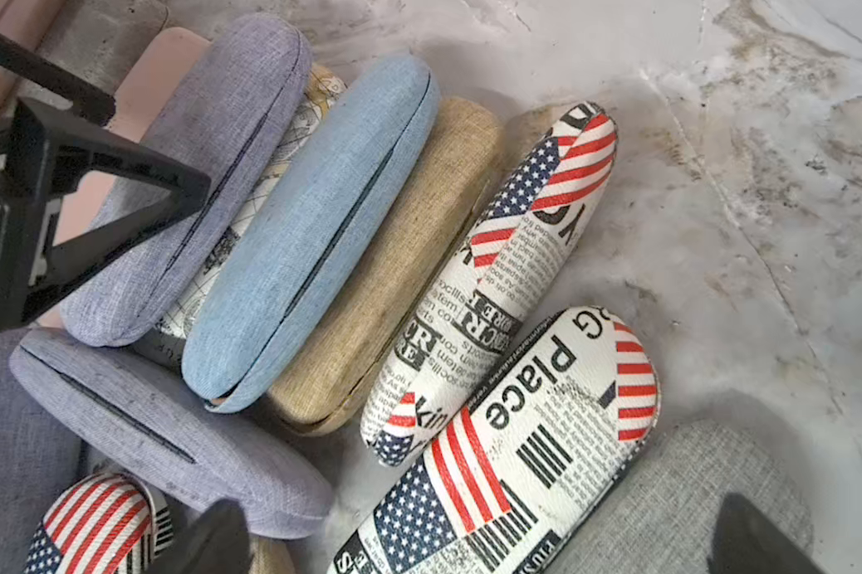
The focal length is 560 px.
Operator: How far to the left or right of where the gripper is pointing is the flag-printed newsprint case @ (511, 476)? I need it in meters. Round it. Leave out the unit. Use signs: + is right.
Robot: 0.01
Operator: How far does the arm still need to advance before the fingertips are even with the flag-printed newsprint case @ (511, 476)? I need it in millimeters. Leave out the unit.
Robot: 85
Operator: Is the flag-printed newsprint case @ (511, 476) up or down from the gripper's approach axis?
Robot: down
